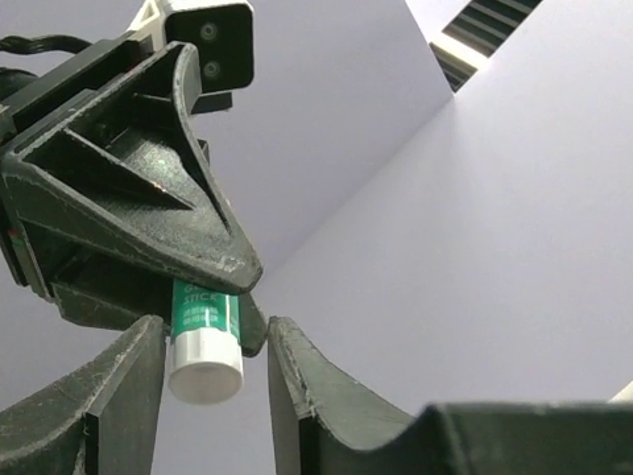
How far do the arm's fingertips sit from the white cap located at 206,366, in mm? roughly 10 millimeters
